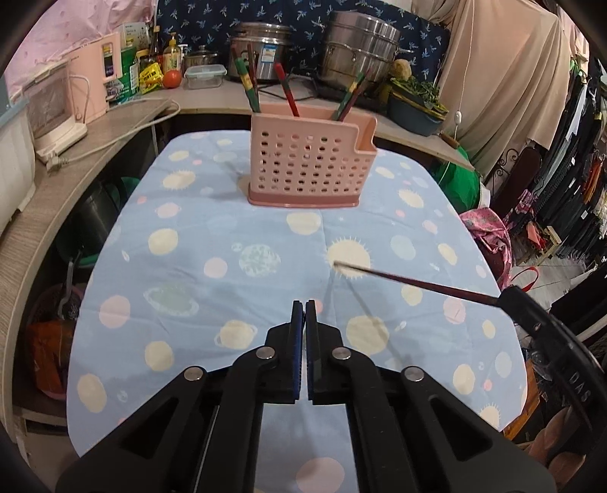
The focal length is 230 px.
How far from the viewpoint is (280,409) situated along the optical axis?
18.5 centimetres

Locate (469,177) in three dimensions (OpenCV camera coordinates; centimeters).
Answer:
(75.4, -31.5, 83.6)

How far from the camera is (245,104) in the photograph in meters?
0.550

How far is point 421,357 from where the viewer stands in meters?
0.238

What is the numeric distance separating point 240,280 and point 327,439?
0.203 meters

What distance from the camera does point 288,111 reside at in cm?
29.5

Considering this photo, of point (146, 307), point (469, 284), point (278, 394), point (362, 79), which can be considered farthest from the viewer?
point (469, 284)

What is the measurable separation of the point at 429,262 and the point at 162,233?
16.06 inches

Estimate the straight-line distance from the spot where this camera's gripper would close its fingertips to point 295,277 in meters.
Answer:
0.154

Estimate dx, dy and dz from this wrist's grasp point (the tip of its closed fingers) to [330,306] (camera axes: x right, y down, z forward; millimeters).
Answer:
(31, 36, 136)

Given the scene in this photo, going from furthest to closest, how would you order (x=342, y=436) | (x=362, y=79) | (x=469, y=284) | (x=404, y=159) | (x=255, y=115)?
(x=404, y=159)
(x=469, y=284)
(x=362, y=79)
(x=255, y=115)
(x=342, y=436)

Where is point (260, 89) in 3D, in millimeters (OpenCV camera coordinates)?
(-145, -514, 632)

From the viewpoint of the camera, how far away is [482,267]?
366 mm

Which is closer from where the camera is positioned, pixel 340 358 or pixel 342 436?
pixel 340 358

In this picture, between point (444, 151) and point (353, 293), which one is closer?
point (353, 293)

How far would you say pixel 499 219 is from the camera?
0.858 meters

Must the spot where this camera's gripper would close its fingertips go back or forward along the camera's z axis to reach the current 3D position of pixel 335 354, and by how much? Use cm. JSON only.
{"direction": "back", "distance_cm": 5.4}

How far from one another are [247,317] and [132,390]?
16.0cm

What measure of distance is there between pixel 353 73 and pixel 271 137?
618mm

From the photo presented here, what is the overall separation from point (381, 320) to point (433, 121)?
749 mm

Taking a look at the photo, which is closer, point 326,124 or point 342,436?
point 342,436

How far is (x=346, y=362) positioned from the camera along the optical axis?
0.235 ft

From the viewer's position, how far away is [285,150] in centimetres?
28.6

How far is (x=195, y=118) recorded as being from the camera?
1.818 ft

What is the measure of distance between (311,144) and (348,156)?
0.191 feet

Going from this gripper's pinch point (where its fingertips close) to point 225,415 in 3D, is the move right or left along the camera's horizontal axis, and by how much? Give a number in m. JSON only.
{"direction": "left", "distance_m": 0.021}

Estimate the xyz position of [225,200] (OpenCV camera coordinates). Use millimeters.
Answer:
(-123, -71, 347)
